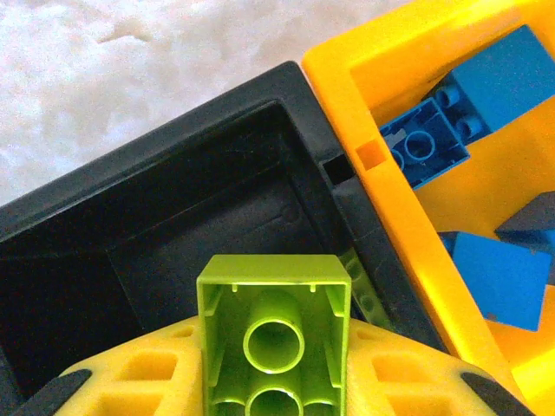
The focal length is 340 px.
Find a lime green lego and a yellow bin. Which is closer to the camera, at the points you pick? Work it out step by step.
Lime green lego: pixel (274, 311), depth: about 7.6 cm
Yellow bin: pixel (373, 73), depth: about 10.7 cm
Depths: 7.6 < 10.7
Closer to the camera: lime green lego
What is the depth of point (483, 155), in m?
0.169
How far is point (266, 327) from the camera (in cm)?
8.7
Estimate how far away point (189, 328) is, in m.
0.083
